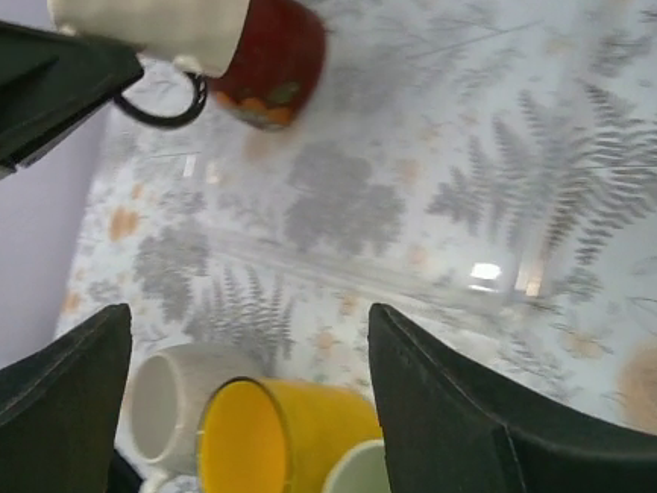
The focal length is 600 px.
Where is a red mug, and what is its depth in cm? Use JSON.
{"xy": [278, 56], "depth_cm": 45.5}
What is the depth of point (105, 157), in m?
0.818
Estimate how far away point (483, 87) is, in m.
0.355
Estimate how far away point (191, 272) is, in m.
0.581
